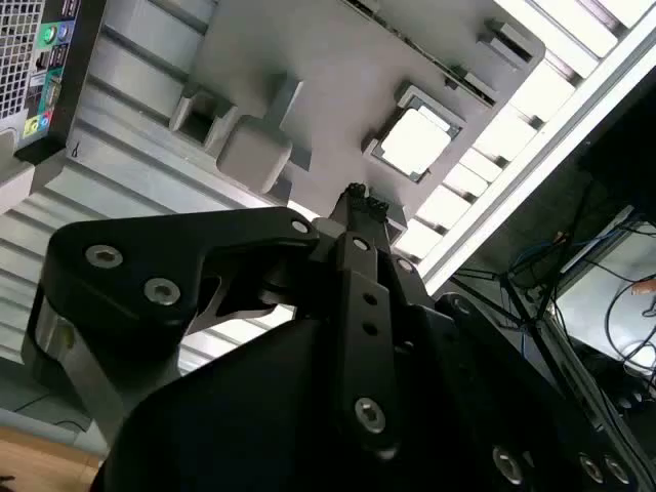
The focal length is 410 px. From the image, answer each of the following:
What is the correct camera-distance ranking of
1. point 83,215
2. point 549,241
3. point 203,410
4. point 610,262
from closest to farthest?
1. point 203,410
2. point 83,215
3. point 610,262
4. point 549,241

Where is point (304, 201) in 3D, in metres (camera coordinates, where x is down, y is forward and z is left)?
(-0.038, 0.362, 0.019)

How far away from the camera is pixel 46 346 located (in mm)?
78

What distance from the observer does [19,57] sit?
244 mm

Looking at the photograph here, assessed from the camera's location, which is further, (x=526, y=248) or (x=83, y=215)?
(x=526, y=248)

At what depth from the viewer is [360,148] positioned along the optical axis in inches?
13.13

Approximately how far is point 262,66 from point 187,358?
34.4cm

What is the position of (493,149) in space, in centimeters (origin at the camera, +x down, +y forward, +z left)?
(-8.0, 33.9, -14.0)

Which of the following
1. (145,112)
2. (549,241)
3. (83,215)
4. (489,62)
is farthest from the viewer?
(549,241)

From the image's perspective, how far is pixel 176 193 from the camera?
0.368 m

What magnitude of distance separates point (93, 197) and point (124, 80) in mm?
116

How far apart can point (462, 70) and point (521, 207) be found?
3.760 ft

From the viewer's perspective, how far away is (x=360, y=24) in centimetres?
28.5

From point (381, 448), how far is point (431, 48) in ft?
0.972

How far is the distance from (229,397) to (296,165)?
25.3cm

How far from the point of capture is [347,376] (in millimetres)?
69

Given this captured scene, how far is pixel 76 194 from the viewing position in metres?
0.369

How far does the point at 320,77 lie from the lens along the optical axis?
305 millimetres

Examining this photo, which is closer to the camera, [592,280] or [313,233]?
[313,233]

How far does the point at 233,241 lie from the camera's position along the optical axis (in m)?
0.096

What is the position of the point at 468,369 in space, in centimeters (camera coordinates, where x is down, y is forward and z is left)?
(2.6, 8.6, -3.0)

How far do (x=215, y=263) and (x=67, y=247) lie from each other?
0.031 m
